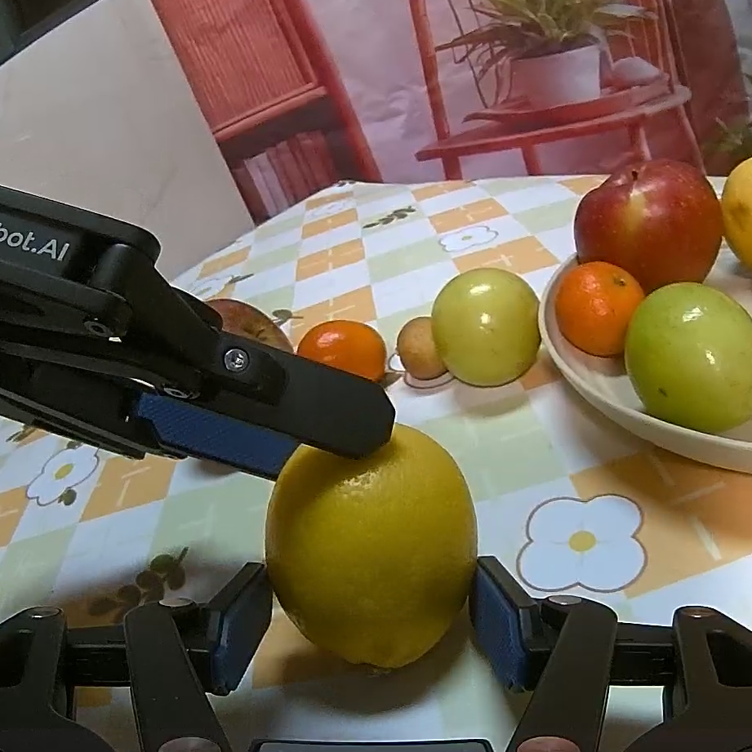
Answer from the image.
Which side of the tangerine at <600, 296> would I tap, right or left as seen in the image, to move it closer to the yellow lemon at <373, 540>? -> right
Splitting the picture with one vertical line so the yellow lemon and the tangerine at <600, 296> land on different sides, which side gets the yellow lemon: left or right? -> left
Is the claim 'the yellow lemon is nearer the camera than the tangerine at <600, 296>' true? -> yes
